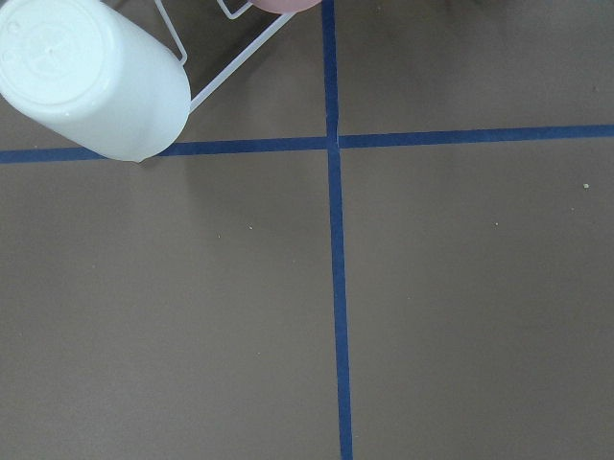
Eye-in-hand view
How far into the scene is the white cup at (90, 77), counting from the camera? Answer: 0.18 meters
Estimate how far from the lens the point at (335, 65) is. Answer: 0.34 meters
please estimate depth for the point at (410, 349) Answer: 0.35 meters
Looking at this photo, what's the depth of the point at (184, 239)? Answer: 0.35 meters
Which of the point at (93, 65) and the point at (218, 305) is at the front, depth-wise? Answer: The point at (93, 65)
